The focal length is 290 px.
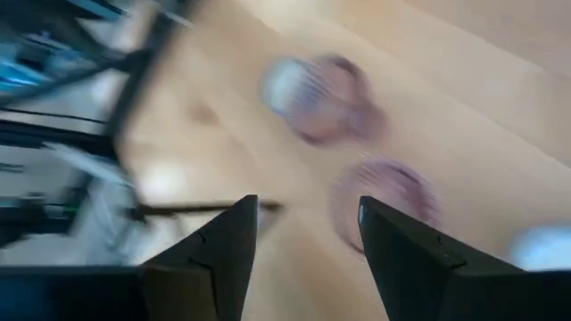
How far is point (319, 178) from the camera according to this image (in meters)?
0.311

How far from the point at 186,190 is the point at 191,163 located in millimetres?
42

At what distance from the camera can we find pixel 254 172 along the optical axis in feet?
1.204

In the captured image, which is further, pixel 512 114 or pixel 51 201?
pixel 51 201

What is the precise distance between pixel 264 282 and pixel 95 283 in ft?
1.095

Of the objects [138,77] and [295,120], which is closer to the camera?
[295,120]

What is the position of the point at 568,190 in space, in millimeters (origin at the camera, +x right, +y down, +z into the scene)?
(193, 21, 195)

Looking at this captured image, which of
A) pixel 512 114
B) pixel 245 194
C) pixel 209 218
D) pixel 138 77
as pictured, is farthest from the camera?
pixel 138 77

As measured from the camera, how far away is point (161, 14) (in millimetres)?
506

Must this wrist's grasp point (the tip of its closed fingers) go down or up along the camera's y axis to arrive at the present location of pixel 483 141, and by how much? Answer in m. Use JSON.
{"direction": "up", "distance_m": 0.033}

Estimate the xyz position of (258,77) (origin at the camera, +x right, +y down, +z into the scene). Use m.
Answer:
(-0.034, -0.109, 0.380)

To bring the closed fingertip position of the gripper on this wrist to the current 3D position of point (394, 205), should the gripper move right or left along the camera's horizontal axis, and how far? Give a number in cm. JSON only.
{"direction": "right", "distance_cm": 6.0}

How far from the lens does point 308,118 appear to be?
22.3 cm

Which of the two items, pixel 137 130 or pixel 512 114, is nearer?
pixel 512 114

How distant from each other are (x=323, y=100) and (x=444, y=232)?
0.482 feet

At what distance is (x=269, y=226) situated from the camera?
344 mm

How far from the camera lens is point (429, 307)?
0.065 meters

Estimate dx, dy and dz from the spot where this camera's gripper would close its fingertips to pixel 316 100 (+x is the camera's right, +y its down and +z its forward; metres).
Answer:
(0.014, -0.064, 0.114)

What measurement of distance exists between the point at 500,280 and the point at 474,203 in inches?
8.40

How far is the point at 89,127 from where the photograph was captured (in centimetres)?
59.6

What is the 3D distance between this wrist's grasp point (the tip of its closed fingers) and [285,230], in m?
0.231

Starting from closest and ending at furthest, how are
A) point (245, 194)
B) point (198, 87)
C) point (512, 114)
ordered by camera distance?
1. point (512, 114)
2. point (245, 194)
3. point (198, 87)

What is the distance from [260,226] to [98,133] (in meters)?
0.453

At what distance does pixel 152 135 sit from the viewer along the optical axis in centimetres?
52.5

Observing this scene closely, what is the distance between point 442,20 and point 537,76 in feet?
0.288

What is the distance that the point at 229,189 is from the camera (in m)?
0.391

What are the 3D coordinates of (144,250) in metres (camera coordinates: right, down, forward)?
(-0.244, 0.157, 0.501)
